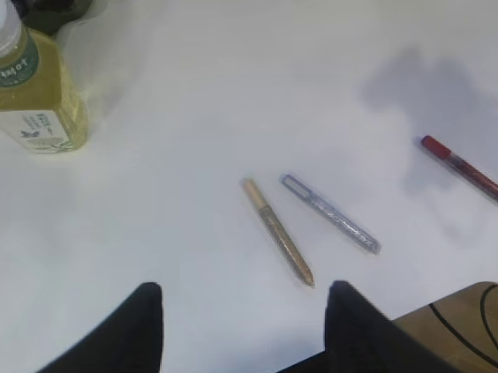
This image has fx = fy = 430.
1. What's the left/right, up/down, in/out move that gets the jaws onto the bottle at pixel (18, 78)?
5.5 inches left, 1.7 inches up, 7.0 inches forward
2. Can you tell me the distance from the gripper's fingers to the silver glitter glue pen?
13.7 inches
